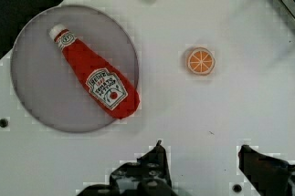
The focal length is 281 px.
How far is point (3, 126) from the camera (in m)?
0.529
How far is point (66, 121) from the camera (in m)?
0.534
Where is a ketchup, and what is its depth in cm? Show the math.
Location: (96, 79)
Edge pixels: (51, 31), (133, 112)
Size in the image = √((133 − 51)² + (112 − 31)²) = 115 px
True size ≈ 21.3 cm
Distance = focal length × true size / size in the image = 281 × 21.3 / 115 = 52.0 cm
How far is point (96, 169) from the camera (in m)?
0.546
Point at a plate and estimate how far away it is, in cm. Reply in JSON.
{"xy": [42, 90], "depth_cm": 52.4}
